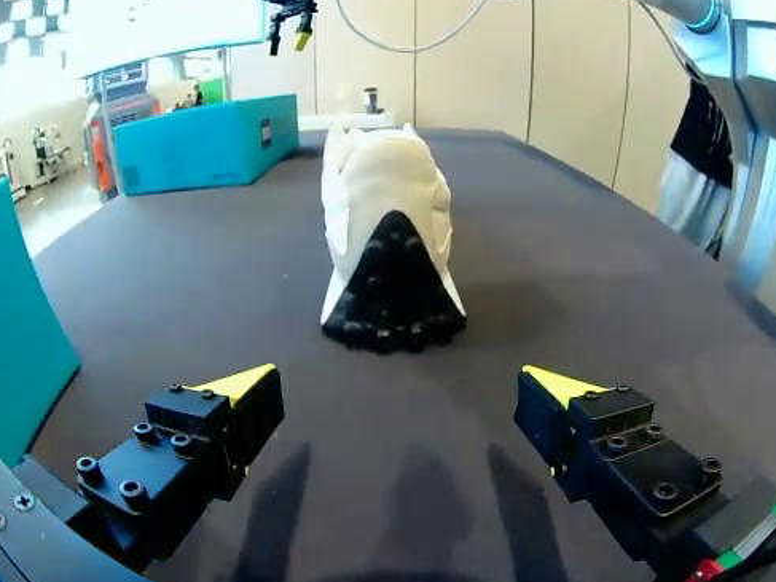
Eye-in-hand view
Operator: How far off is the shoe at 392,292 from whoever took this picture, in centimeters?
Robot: About 18.2 centimeters from the camera.
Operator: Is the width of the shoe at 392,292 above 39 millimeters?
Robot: yes
